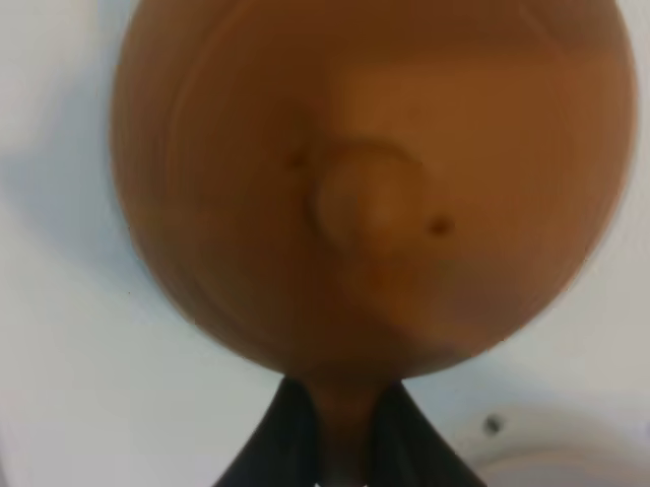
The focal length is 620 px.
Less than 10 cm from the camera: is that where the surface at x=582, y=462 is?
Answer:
no
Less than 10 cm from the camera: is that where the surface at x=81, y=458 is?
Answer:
no
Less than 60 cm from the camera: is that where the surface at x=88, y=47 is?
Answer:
yes
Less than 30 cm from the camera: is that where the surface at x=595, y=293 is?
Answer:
yes
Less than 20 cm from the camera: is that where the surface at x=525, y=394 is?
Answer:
no
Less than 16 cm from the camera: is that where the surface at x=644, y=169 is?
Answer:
no
